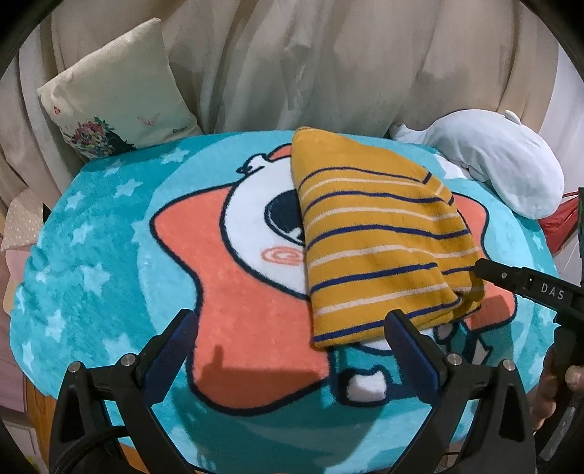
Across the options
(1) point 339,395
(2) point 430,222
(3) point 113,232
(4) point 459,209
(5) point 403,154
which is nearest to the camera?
(1) point 339,395

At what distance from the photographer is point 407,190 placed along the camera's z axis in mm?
213

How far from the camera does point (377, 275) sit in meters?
0.17

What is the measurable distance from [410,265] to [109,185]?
0.47 m

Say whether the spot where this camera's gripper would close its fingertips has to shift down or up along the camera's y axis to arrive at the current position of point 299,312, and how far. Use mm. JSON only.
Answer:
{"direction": "down", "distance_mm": 27}

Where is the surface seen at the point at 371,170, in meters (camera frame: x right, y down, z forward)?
(0.089, -0.085, 0.232)

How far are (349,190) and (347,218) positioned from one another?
3.6cm

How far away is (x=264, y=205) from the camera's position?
0.27 m

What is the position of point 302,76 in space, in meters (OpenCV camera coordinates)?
(0.021, -0.309, 0.324)

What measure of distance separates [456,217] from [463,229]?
0.048 ft

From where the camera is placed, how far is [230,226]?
25.6cm

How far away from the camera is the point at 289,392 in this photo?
0.16 m

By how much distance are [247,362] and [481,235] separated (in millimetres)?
374

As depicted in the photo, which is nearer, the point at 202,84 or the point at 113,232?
the point at 113,232

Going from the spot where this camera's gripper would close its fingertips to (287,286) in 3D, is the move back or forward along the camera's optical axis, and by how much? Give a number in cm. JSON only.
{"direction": "forward", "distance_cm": 8.4}

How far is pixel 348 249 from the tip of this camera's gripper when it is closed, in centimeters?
7.7

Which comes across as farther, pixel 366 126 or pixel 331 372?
pixel 366 126

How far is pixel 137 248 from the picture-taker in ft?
0.77

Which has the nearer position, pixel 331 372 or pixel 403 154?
pixel 331 372

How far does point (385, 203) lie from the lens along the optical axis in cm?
20.3

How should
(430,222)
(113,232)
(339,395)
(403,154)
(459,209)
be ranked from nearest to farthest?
(339,395) < (430,222) < (113,232) < (459,209) < (403,154)

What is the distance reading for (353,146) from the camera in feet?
0.89

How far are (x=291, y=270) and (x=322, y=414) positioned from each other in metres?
0.14

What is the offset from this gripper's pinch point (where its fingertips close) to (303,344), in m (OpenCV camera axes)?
(0.011, 0.052, 0.055)

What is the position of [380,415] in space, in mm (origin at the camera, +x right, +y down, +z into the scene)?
(79, 150, 146)

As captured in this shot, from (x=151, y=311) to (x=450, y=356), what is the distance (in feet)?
0.80

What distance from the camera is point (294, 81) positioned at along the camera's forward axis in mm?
335
